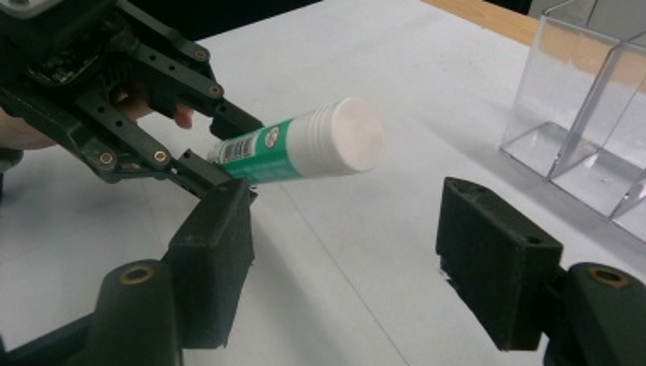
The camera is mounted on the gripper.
Judging by eye, point (107, 148) is 16 centimetres from the camera.
Point (390, 157) has a depth from the camera of 29 centimetres.
Judging by eye, point (189, 254) is 7 centimetres from the camera.
In this photo, of point (58, 19) and point (87, 297), the one closer to the camera is point (58, 19).
The z-distance from the camera to point (638, 169) is 20 centimetres.
Seen from the camera, point (320, 358) lies at a depth of 19 centimetres.
Taking depth into account, point (87, 297) and point (107, 148) are 12 centimetres apart.
The Euclidean distance from point (390, 157) to point (638, 169) measures 15 centimetres.
